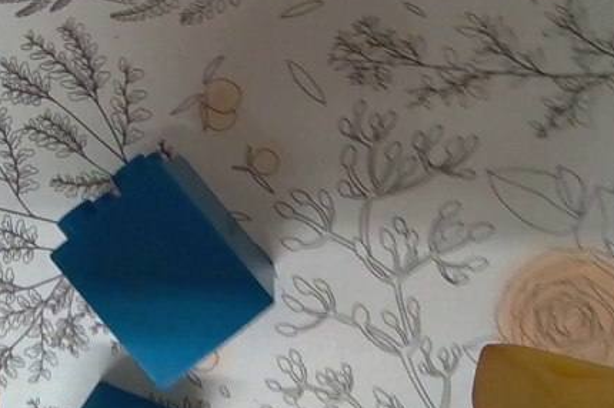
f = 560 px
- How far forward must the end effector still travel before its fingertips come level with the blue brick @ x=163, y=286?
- ~2.6 centimeters
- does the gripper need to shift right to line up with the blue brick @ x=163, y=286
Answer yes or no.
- no
